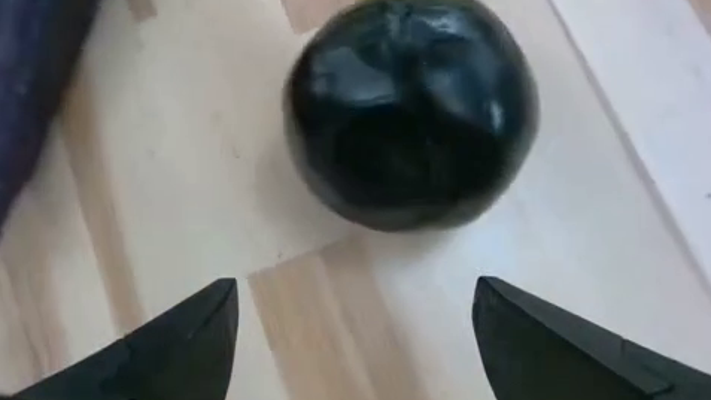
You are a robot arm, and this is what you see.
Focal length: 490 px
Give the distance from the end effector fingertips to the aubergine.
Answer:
4.3 cm.
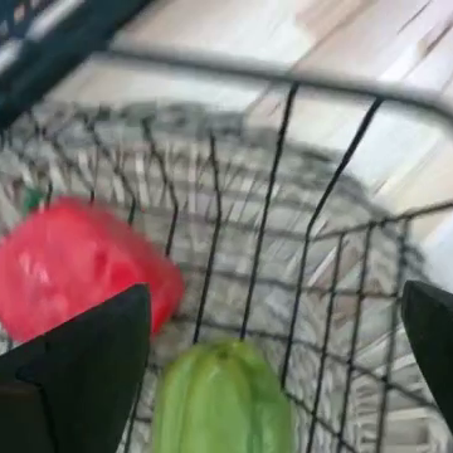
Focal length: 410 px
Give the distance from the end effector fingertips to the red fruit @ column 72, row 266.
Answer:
9.6 cm.
